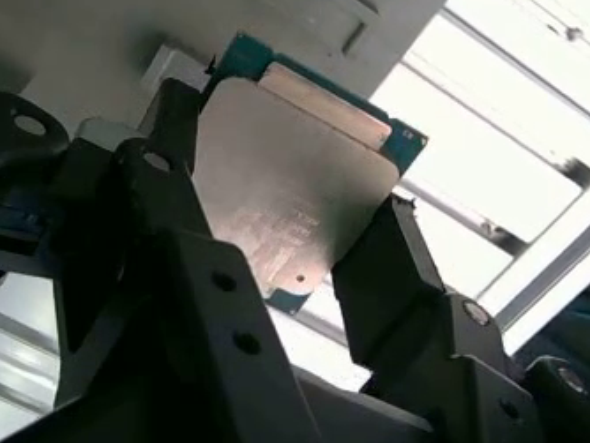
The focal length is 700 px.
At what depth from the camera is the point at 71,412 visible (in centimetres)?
7.0

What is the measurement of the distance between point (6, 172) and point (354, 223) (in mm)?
75

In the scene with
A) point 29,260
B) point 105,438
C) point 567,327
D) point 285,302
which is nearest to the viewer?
point 105,438

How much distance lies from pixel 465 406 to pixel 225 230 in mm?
66

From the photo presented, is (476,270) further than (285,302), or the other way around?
(476,270)

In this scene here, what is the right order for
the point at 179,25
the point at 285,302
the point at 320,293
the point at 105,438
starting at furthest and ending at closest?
the point at 320,293 → the point at 179,25 → the point at 285,302 → the point at 105,438

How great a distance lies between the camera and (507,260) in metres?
0.310

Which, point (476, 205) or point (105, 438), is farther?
point (476, 205)

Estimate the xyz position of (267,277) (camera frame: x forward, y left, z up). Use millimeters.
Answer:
(152, 6, -12)

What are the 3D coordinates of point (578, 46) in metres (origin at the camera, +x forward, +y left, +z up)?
(0.264, -0.104, 0.065)

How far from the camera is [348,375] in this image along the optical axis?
338 millimetres

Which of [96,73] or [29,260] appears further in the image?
[96,73]

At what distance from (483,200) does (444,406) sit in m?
0.206

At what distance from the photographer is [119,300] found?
93 mm

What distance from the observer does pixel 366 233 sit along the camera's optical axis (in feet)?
0.488

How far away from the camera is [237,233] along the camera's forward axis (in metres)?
0.145

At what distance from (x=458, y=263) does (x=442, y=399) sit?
21.5cm

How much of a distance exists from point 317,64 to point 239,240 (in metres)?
0.123

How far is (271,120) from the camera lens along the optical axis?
0.439ft

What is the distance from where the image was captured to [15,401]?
1.105ft

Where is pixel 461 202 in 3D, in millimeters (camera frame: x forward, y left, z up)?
(294, -68, 8)

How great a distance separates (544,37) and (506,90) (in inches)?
0.90

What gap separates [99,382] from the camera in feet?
0.295
